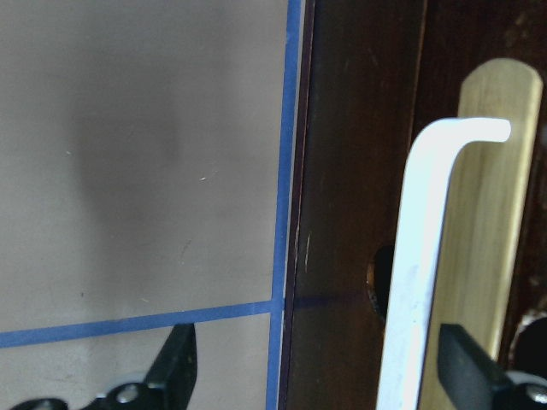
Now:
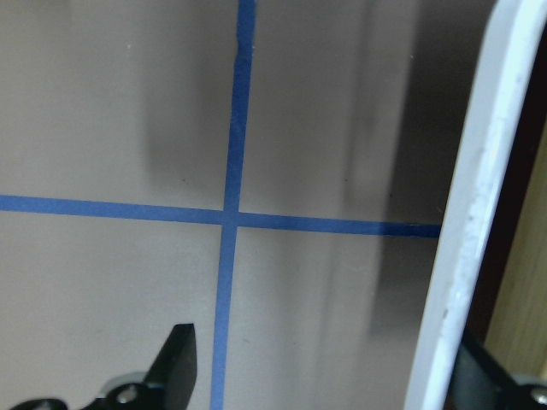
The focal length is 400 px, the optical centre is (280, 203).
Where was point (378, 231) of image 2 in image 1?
[85, 334]
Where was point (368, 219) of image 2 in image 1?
[69, 322]
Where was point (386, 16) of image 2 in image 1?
[27, 115]
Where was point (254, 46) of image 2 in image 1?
out of view
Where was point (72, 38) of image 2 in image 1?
out of view
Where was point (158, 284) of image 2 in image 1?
out of view
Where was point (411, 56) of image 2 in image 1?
[70, 152]
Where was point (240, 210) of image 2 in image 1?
out of view
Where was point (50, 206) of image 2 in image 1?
out of view
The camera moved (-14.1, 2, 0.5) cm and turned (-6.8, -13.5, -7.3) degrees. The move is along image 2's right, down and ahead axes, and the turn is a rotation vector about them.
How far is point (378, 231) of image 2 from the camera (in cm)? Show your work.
Same point in image 1: (85, 334)
Lens distortion: small
Without the rotation = (85, 334) rotated by (6.8, 13.5, 7.3) degrees = (185, 258)
Shift in x = 185 - 378 = -193 px
Pixels from centre = 185 - 280 = -95 px
Depth = (focal length * move right - pixels from centre * move ahead) / shift = (400 * (-14.1) - (-95) * 0.5) / (-193) = (-5640 - (-47.5)) / (-193) = -5592.5 / (-193) = 29.0 cm
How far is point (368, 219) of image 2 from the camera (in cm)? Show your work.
Same point in image 1: (69, 322)
Lens distortion: small
Without the rotation = (69, 322) rotated by (6.8, 13.5, 7.3) degrees = (172, 245)
Shift in x = 172 - 368 = -196 px
Pixels from centre = 172 - 280 = -108 px
Depth = (focal length * move right - pixels from centre * move ahead) / shift = (400 * (-14.1) - (-108) * 0.5) / (-196) = (-5640 - (-54)) / (-196) = -5586 / (-196) = 28.5 cm
